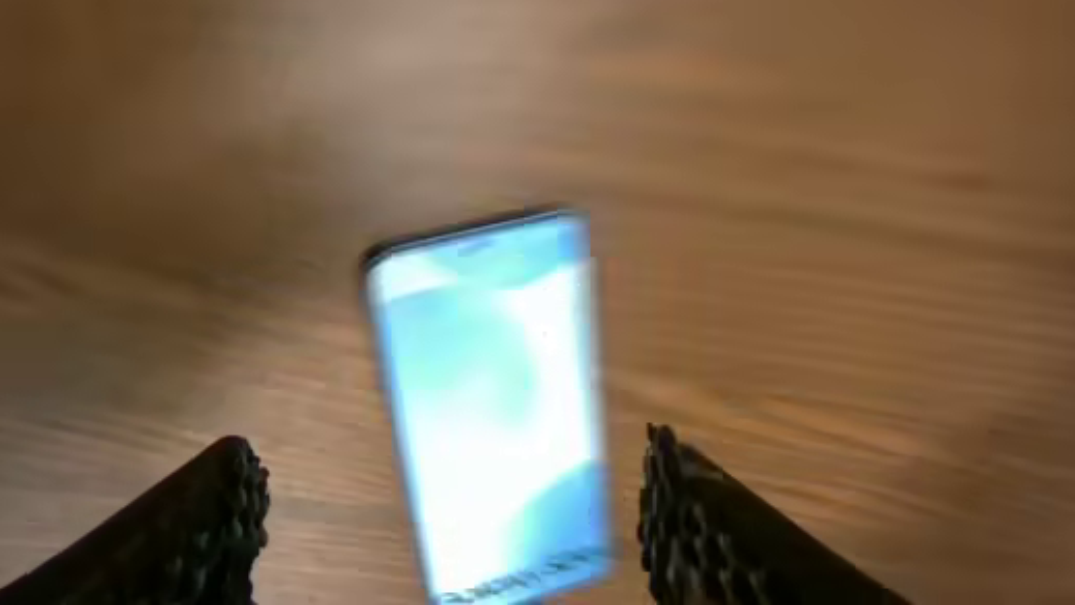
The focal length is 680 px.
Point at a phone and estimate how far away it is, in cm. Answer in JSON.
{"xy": [479, 286], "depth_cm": 22.1}
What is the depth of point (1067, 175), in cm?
29.6
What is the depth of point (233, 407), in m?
0.22
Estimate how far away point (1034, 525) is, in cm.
35.7
